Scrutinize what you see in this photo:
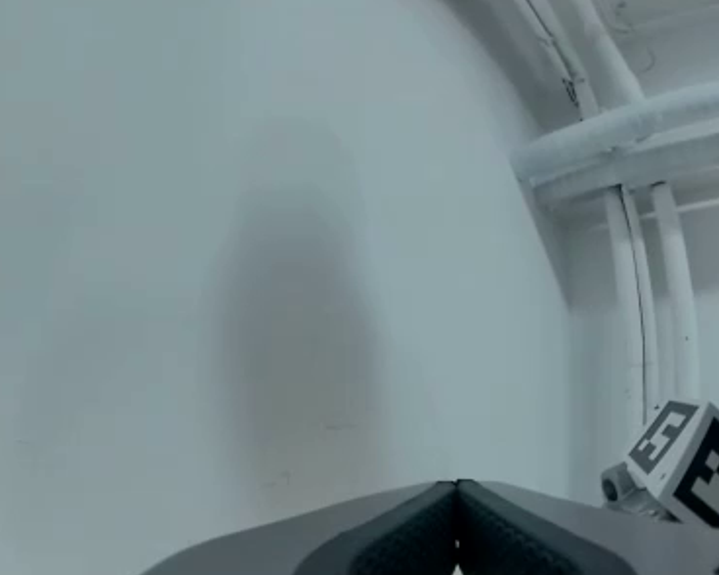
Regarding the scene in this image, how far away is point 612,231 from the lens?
84.1 centimetres

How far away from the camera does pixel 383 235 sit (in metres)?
0.566

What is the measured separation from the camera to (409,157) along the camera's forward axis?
0.653 meters

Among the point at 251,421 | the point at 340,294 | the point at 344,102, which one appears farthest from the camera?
the point at 344,102

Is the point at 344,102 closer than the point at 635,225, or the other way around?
the point at 344,102

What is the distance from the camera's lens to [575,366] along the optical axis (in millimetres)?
960

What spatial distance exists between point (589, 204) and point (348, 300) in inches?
48.11

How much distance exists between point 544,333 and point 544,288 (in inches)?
6.98

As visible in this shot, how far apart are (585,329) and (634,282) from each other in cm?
33.3

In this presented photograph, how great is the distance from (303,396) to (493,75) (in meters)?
1.376

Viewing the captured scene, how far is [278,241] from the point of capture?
453 millimetres

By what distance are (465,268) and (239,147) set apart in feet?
1.711

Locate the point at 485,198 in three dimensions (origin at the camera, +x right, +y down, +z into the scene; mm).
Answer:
(351, -274, 811)

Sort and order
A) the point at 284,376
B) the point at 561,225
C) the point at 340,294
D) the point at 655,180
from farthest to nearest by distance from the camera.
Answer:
the point at 561,225, the point at 655,180, the point at 340,294, the point at 284,376

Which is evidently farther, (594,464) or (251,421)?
(594,464)

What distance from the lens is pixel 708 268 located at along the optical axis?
24.53 inches

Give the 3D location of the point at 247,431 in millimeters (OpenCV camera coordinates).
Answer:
(-154, 176, 362)

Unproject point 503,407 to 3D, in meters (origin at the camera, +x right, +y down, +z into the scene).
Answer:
(0.363, 0.311, 0.656)

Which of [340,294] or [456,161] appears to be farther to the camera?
[456,161]

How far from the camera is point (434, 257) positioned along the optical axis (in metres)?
0.632

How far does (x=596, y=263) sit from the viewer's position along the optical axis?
1.021 metres

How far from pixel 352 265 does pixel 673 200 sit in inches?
45.13

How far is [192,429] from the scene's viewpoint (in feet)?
1.077
